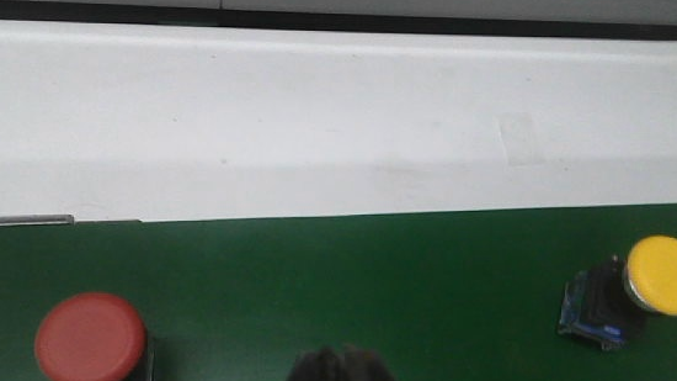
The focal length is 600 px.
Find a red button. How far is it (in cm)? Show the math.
Position in the image: (90, 342)
Endpoints: (55, 306), (125, 376)
Span in pixels = √((125 − 55)² + (376 − 306)²) = 99 px
Real span ≈ 3.9 cm
Depth = focal length × real span ÷ span in pixels = 600 × 3.9 ÷ 99 = 23.6 cm
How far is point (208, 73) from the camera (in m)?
0.448
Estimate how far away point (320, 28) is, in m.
0.483
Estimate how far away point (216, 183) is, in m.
0.413
